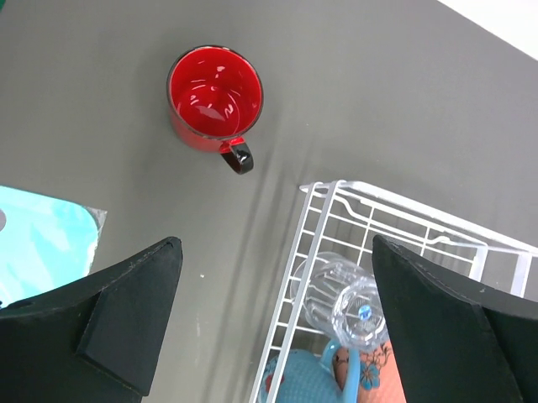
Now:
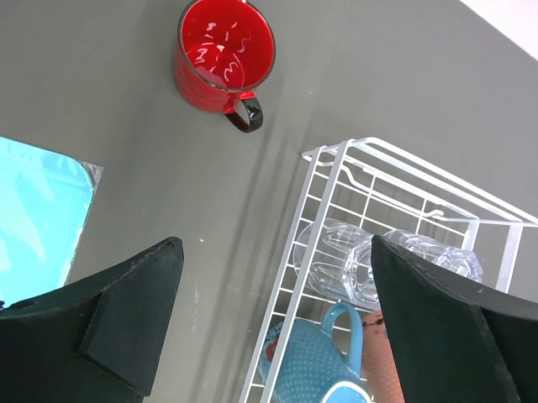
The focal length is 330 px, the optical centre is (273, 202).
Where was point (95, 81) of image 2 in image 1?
[98, 130]
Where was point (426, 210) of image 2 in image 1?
[430, 237]
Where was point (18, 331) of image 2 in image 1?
on the gripper
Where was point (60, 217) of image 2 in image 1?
[69, 259]
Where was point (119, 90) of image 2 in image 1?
[120, 137]
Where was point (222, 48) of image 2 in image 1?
[215, 88]
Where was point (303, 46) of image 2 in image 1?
[299, 80]
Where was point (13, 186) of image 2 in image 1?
[26, 234]
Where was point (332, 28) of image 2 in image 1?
[328, 59]
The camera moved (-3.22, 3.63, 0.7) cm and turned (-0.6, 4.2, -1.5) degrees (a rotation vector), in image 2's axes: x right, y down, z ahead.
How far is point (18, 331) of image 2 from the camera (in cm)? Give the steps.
Match in image 1: it moves with the camera, so can't triangulate
Depth by eye ≈ 5.7 cm
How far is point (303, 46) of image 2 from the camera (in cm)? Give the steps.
Match in image 1: (299, 80)
Lens distortion: small
Without the rotation = (299, 80) rotated by (0.6, -4.2, 1.5) degrees = (278, 77)
Disparity in y = 77 - 46 = 31 px
Pixels from centre = 77 - 202 = -125 px
Depth = (focal length · move down - pixels from centre · move ahead) / disparity = (330 · 3.63 - (-125) · 0.7) / 31 = (1197.9 - (-87.5)) / 31 = 1285.4 / 31 = 41.5 cm
